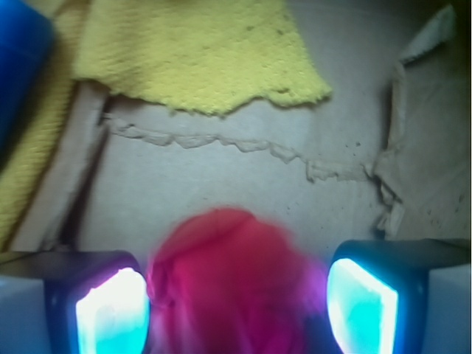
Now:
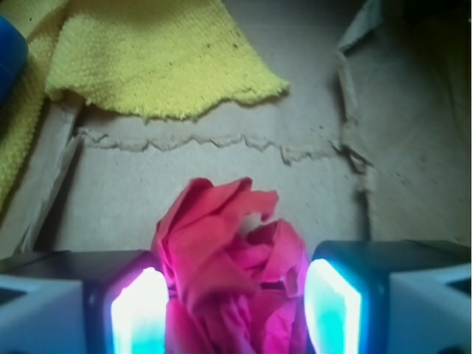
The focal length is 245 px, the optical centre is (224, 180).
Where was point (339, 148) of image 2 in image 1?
[371, 175]
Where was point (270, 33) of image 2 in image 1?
[324, 18]
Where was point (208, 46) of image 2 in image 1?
[249, 28]
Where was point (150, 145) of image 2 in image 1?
[173, 141]
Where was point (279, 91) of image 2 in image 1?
[319, 99]
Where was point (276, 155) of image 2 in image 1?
[300, 169]
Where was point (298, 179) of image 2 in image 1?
[318, 199]
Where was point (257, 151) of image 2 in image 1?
[281, 162]
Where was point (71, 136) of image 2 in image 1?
[97, 124]
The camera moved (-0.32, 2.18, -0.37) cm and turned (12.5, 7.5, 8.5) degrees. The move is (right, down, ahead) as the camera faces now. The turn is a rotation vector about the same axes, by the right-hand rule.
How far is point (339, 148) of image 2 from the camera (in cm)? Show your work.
In image 1: (371, 175)
Lens distortion: small
Corrected for the turn = (371, 175) rotated by (-12.5, -7.5, -8.5) degrees = (333, 209)
Parallax in y = 209 - 148 = 61 px
Pixels from centre = 209 - 180 = 29 px
Depth = (focal length * move down - pixels from centre * move ahead) / parallax = (245 * 2.18 - 29 * (-0.37)) / 61 = (534.1 - (-10.73)) / 61 = 544.83 / 61 = 8.9 cm
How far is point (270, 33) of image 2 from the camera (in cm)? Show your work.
In image 1: (324, 18)
Lens distortion: too large to triangulate
Estimated depth: about 10.8 cm
